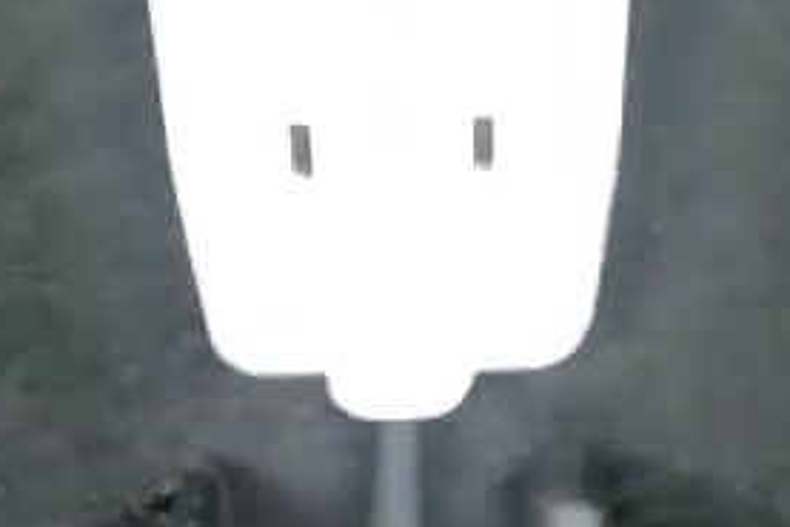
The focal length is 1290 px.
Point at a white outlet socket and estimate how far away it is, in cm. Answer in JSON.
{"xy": [377, 12], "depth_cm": 9.5}
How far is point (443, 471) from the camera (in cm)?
12.0
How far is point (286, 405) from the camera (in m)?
0.118
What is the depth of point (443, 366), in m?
0.109
